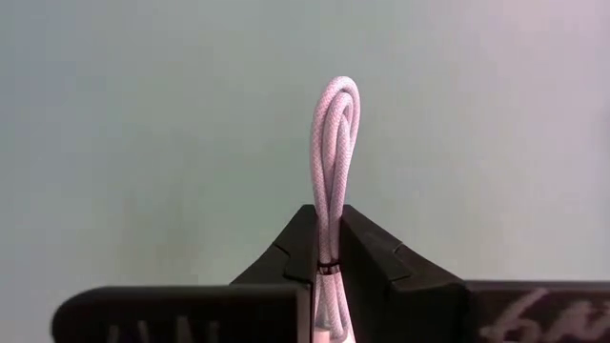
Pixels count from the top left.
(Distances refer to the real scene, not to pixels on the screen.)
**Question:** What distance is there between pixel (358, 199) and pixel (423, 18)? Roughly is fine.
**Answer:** 11 centimeters

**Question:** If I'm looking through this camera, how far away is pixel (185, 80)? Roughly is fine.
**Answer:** 15 centimeters

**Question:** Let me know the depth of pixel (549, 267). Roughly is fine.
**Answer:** 18 centimeters

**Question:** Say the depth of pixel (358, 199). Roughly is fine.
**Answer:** 17 centimeters

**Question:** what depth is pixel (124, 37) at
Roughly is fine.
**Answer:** 15 centimeters

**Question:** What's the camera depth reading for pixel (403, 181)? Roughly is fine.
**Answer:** 17 centimeters

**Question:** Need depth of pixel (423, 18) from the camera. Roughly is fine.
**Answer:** 17 centimeters

